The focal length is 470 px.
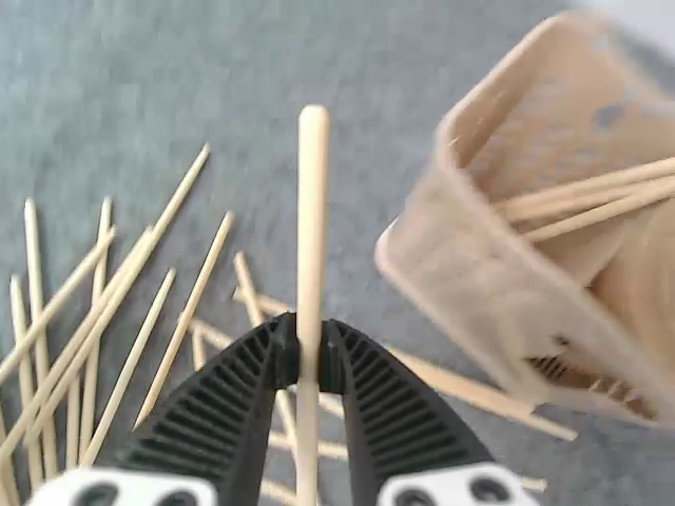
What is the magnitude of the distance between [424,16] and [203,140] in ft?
0.59

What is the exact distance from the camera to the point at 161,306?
28.9 centimetres

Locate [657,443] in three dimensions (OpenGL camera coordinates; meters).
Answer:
(0.191, -0.117, -0.292)

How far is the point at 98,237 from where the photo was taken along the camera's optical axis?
29.4cm

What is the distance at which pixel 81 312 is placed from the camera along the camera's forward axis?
0.28m

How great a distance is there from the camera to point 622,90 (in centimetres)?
16.8

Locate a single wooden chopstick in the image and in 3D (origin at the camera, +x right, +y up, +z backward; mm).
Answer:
(311, 211), at (-9, 10, -112)

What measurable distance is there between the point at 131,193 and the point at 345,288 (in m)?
0.15

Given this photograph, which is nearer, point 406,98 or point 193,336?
point 193,336

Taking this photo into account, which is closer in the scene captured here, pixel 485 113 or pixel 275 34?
pixel 485 113

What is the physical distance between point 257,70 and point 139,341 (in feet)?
0.63

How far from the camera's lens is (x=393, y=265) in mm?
294

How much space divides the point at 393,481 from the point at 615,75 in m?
0.16

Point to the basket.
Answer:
(475, 265)

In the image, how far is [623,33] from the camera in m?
0.35

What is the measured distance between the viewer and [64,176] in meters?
0.30

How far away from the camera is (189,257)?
29.6cm

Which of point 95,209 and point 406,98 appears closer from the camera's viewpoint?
point 95,209

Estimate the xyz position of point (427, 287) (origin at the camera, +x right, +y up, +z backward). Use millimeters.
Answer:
(46, -19, -274)
